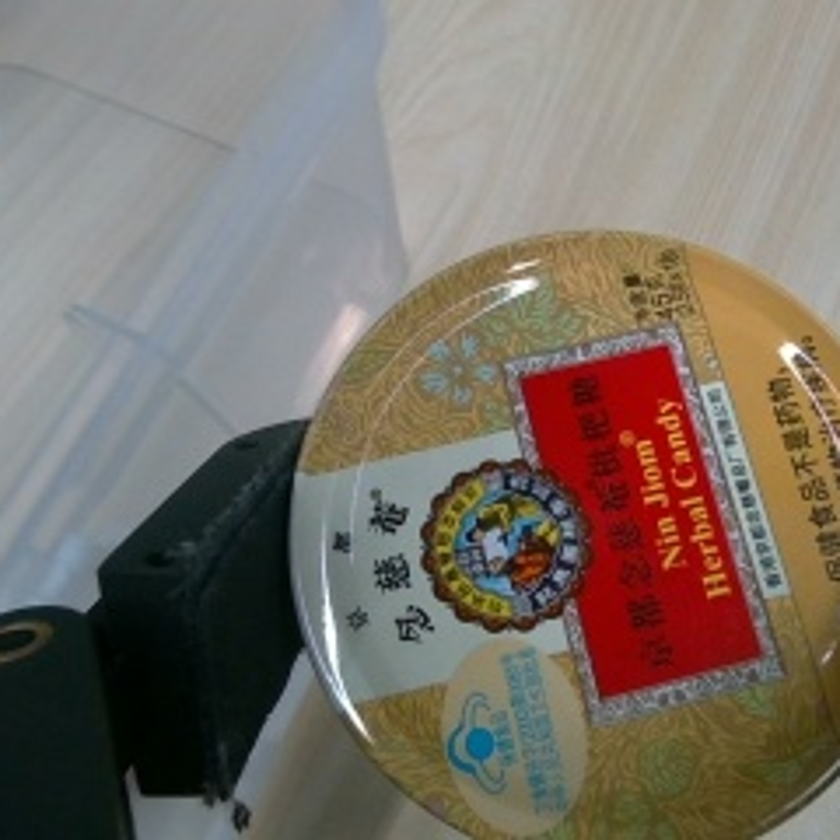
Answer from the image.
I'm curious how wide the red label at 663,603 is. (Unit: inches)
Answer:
About 0.6 in.
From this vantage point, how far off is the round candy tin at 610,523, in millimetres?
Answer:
Estimated at 79 mm.
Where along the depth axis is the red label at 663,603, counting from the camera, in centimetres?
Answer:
It's about 7.8 cm away.
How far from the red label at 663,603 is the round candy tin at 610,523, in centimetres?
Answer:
Best guess: 1.0 cm.
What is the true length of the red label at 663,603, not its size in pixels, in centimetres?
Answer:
close to 3.4 cm
